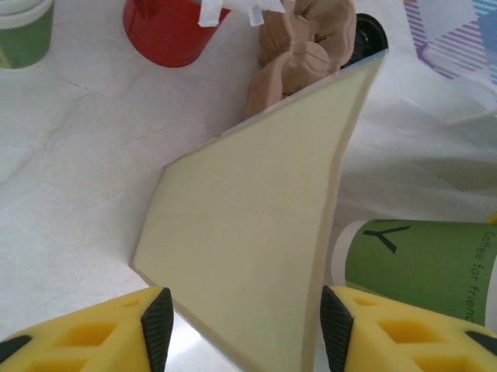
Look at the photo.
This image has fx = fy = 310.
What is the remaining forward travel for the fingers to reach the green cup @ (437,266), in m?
About 0.055 m.

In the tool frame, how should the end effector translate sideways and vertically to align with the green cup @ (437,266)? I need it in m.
0.101 m to the right, 0.035 m down.

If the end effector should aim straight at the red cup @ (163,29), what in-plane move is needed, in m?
0.073 m to the left, 0.081 m up.

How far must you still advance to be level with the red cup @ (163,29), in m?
About 0.240 m.

